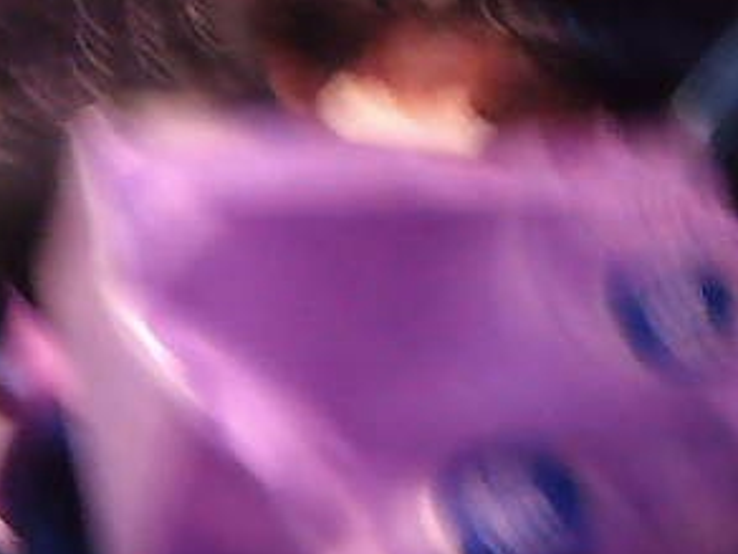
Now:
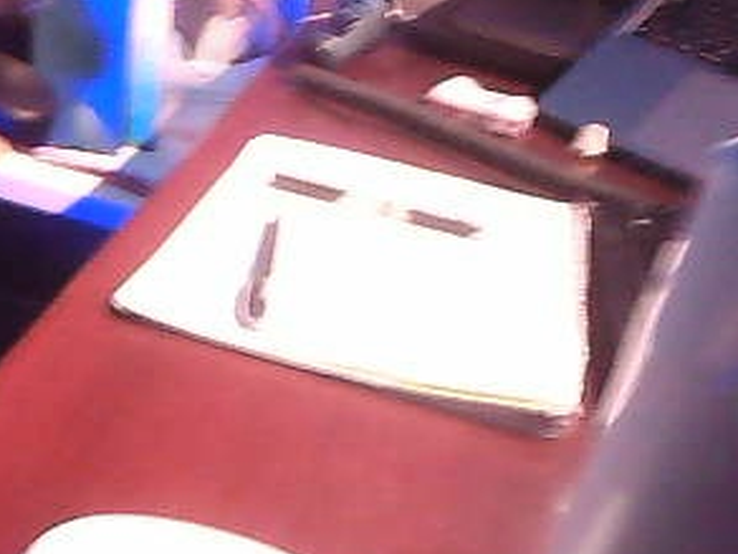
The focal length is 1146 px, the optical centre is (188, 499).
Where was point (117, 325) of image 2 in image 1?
out of view
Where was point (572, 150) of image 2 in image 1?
out of view
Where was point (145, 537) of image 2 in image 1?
out of view
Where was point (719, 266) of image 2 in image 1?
out of view
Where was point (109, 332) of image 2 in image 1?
out of view
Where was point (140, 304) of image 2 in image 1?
out of view
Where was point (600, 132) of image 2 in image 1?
out of view
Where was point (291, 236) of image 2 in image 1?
out of view
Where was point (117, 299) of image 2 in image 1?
out of view
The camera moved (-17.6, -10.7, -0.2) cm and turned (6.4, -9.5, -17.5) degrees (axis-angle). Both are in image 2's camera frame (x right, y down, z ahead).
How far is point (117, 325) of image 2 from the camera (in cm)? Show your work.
In image 1: out of view, so can't triangulate
Estimated depth ≈ 53.5 cm
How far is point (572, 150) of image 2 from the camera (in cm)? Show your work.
In image 1: out of view, so can't triangulate
Estimated depth ≈ 87.1 cm
